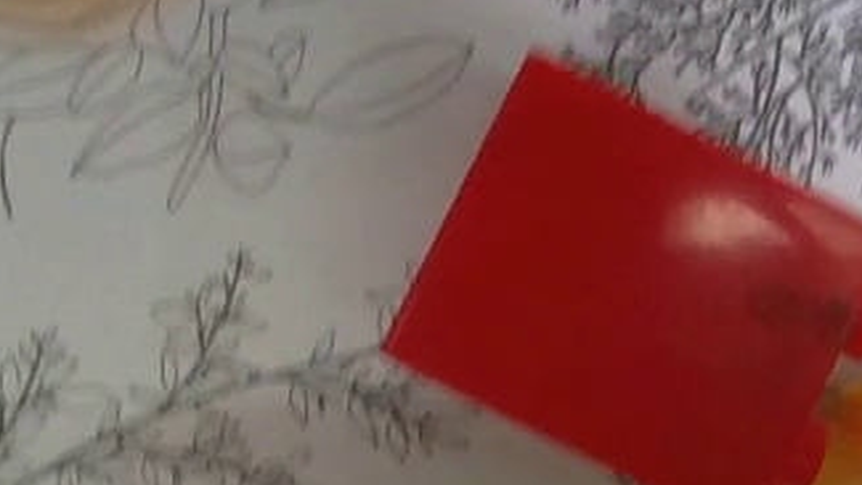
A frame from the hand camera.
> In a selfie-style mirrored version of this photo, is the loose red brick at (645, 282) on the left side?
Yes
> Someone sees this photo reflected in a mirror. Which half, right or left, should they look at to find the loose red brick at (645, 282)?
Left
